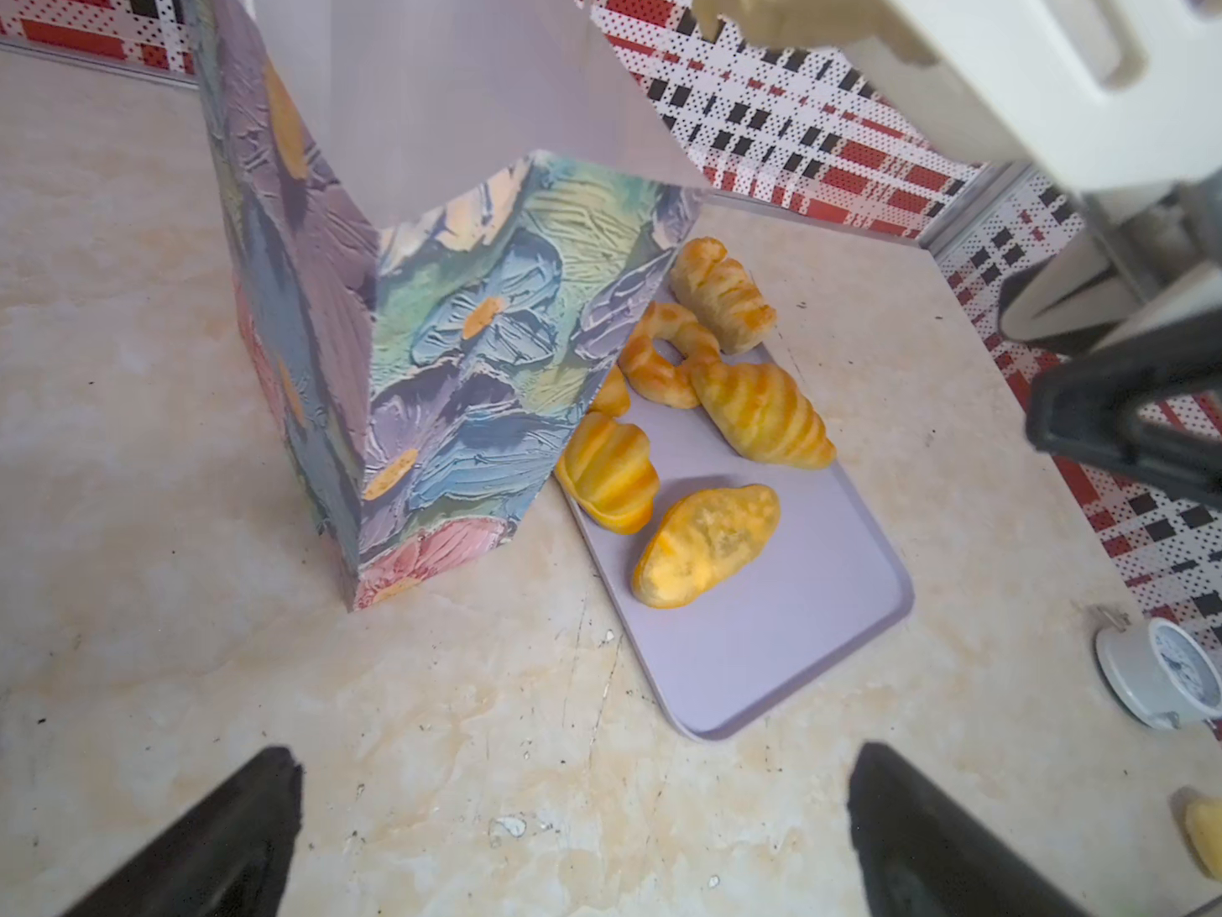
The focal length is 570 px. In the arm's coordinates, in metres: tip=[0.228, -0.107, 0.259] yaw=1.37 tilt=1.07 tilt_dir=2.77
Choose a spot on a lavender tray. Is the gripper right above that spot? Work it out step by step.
Lavender tray: pixel (803, 639)
Going straight down, the gripper lands at: (423, 830)
Gap right in the image ≈ 0.265 m
Gap up in the image ≈ 0.115 m
Image right, in the arm's axes = (cos(yaw), sin(yaw)) = (cos(1.37), sin(1.37)) = (0.199, 0.980)
Image up, in the arm's axes = (-sin(yaw), cos(yaw)) = (-0.980, 0.199)
Move = gap right · image right + gap up · image up = 0.265 · (0.199, 0.980) + 0.115 · (-0.980, 0.199) = (-0.060, 0.283) m
Goal = tip + move = (0.228, -0.107) + (-0.060, 0.283) = (0.168, 0.176) m
Distance to move = √((-0.060)² + 0.283²) = 0.289 m
Lined up (within 0.02 m)? 0.289 ≥ 0.02, so no
